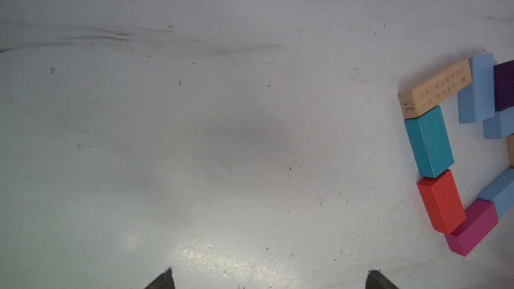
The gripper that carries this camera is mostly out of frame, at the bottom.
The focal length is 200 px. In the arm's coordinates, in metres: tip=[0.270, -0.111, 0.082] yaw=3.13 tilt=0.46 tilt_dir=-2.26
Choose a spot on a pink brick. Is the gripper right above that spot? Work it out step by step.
Pink brick: at (482, 219)
Where the gripper would land: (236, 225)
Offset right in the image ≈ 0.268 m
Offset up in the image ≈ -0.018 m (as if seen from straight overhead; perspective puts the point's pixel above the landing spot)
Image right, in the arm's axes = (cos(yaw), sin(yaw)) = (cos(3.13), sin(3.13)) = (-1.000, 0.012)
Image up, in the arm's axes = (-sin(yaw), cos(yaw)) = (-0.012, -1.000)
Move = offset right · image right + offset up · image up = 0.268 · (-1.000, 0.012) + (-0.018) · (-0.012, -1.000) = (-0.268, 0.021) m
New position = tip + move = (0.270, -0.111) + (-0.268, 0.021) = (0.002, -0.090) m
Distance to move = √((-0.268)² + 0.021²) = 0.269 m
Lined up (within 0.02 m)? 0.269 ≥ 0.02, so no
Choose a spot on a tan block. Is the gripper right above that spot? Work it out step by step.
Tan block: at (451, 79)
Where the gripper would land: (236, 225)
Offset right in the image ≈ 0.201 m
Offset up in the image ≈ 0.116 m
Image right, in the arm's axes = (cos(yaw), sin(yaw)) = (cos(3.13), sin(3.13)) = (-1.000, 0.012)
Image up, in the arm's axes = (-sin(yaw), cos(yaw)) = (-0.012, -1.000)
Move = offset right · image right + offset up · image up = 0.201 · (-1.000, 0.012) + 0.116 · (-0.012, -1.000) = (-0.202, -0.114) m
New position = tip + move = (0.270, -0.111) + (-0.202, -0.114) = (0.068, -0.225) m
Distance to move = √((-0.202)² + (-0.114)²) = 0.232 m
Lined up (within 0.02 m)? 0.232 ≥ 0.02, so no
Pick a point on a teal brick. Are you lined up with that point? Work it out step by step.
Teal brick: at (426, 129)
Where the gripper would land: (236, 225)
Offset right in the image ≈ 0.175 m
Offset up in the image ≈ 0.073 m
Image right, in the arm's axes = (cos(yaw), sin(yaw)) = (cos(3.13), sin(3.13)) = (-1.000, 0.012)
Image up, in the arm's axes = (-sin(yaw), cos(yaw)) = (-0.012, -1.000)
Move = offset right · image right + offset up · image up = 0.175 · (-1.000, 0.012) + 0.073 · (-0.012, -1.000) = (-0.176, -0.071) m
New position = tip + move = (0.270, -0.111) + (-0.176, -0.071) = (0.094, -0.182) m
Distance to move = √((-0.176)² + (-0.071)²) = 0.190 m
Lined up (within 0.02 m)? 0.190 ≥ 0.02, so no
